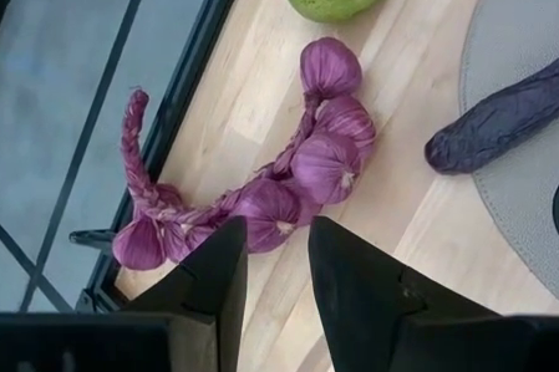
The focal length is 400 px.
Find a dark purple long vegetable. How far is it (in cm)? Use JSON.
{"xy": [504, 118], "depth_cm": 24.3}
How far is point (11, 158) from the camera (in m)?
2.357
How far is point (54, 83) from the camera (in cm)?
219.1
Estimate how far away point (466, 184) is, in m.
0.280
